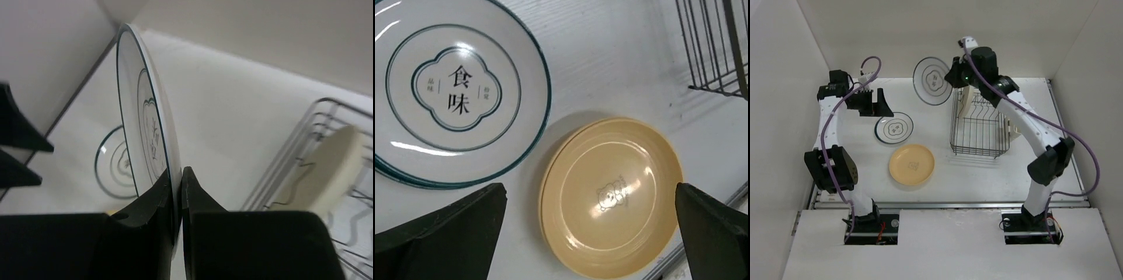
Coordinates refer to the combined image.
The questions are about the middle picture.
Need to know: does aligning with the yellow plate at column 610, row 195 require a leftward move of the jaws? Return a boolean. false
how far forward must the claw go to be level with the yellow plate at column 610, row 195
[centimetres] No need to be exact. approximately 13 cm
